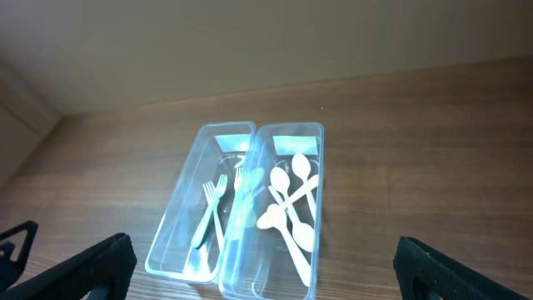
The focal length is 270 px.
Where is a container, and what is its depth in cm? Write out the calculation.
Location: (187, 263)
Endpoints: (178, 279), (218, 124)
Size in the image = sqrt((218 - 178)**2 + (279 - 124)**2) = 160 px
Real size ~ 31.1 cm
Depth = focal length * real size / size in the image = 270 * 31.1 / 160 = 52.5 cm
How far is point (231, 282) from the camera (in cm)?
45.6
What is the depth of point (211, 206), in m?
0.567
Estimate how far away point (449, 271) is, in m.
0.068
